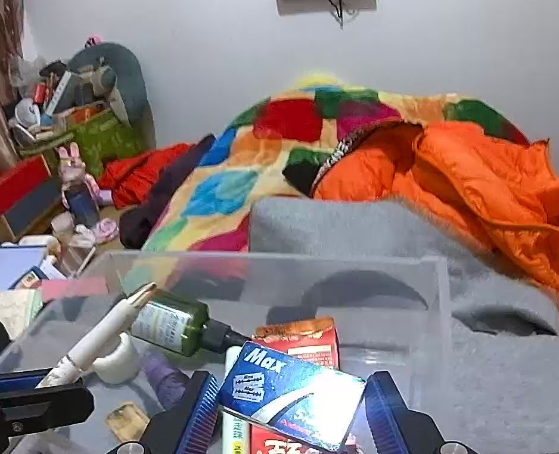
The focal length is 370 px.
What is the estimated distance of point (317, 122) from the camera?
0.80 meters

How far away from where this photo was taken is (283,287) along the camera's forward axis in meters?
0.24

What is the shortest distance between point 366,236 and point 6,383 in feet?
1.08

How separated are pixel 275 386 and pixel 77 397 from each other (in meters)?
0.09

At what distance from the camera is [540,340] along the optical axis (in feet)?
0.68

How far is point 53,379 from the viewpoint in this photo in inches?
5.18

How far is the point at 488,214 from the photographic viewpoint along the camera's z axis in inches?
14.19

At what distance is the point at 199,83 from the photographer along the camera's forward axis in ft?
5.64

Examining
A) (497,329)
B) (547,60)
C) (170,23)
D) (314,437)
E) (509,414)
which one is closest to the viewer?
(314,437)

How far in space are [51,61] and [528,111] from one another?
8.321 feet

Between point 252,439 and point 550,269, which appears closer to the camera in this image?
point 252,439

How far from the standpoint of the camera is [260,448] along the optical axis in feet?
0.58

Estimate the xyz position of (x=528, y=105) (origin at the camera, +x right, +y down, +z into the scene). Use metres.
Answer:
(1.127, -0.617, 1.355)

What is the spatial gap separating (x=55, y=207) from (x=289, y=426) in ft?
4.38

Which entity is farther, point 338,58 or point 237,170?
point 338,58

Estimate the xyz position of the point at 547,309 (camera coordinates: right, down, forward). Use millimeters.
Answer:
(268, 70, 290)

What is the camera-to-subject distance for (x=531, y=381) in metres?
0.18

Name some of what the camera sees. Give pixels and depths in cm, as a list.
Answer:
- blue packet (289, 396): 11.2 cm
- grey blanket (533, 402): 16.8 cm
